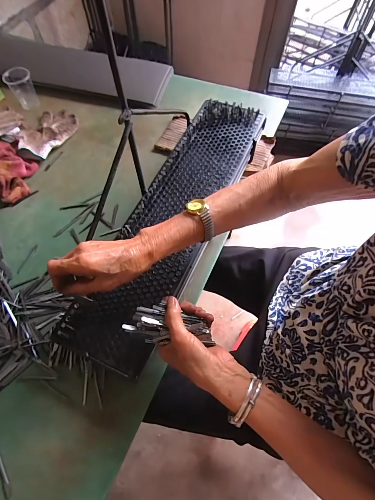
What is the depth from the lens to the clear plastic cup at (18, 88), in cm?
70.0
